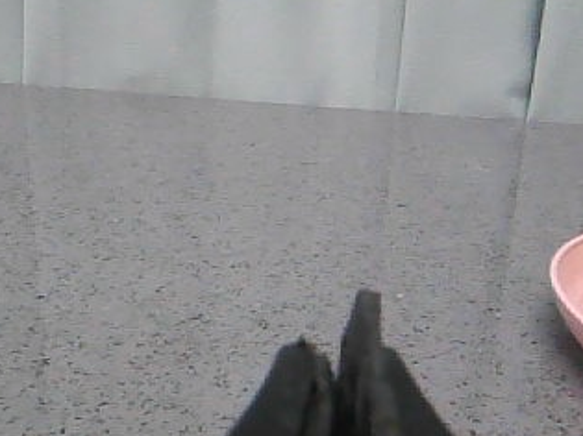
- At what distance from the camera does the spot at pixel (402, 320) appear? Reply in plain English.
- 15.0in or so.
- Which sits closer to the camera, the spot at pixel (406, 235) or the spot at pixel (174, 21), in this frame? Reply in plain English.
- The spot at pixel (406, 235) is nearer.
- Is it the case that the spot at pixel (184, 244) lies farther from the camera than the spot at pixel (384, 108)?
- No
